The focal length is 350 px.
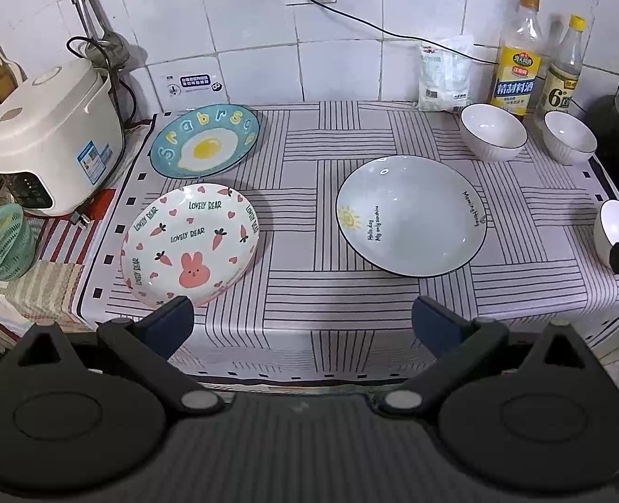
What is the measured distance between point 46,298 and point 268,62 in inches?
21.97

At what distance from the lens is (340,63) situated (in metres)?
0.56

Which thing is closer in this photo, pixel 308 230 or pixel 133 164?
pixel 308 230

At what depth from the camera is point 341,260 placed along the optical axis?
43.5 cm

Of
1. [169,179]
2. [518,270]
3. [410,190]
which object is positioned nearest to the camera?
[518,270]

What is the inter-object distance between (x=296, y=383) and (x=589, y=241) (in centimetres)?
52.9

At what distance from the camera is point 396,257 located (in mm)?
420

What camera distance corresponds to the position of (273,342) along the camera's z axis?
0.41 metres

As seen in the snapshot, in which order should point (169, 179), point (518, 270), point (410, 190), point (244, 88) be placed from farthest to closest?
1. point (244, 88)
2. point (169, 179)
3. point (410, 190)
4. point (518, 270)

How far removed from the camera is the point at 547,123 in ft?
1.61

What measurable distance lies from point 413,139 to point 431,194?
137 millimetres

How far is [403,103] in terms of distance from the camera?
1.991ft

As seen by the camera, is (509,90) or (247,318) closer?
(247,318)

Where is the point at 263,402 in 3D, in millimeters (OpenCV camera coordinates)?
(-9, 29, 62)

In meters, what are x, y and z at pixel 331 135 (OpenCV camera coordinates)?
(0.038, -0.194, 0.564)

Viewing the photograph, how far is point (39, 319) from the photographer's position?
18.04 inches

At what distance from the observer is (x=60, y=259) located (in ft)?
1.53

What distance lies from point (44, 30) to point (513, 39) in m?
0.89

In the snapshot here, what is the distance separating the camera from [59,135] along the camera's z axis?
0.40m

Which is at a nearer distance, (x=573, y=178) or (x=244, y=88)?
(x=573, y=178)

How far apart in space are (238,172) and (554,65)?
1.972 feet

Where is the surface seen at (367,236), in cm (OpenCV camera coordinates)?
(7.3, -1.9, 44.0)

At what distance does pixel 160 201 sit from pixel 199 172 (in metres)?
0.09
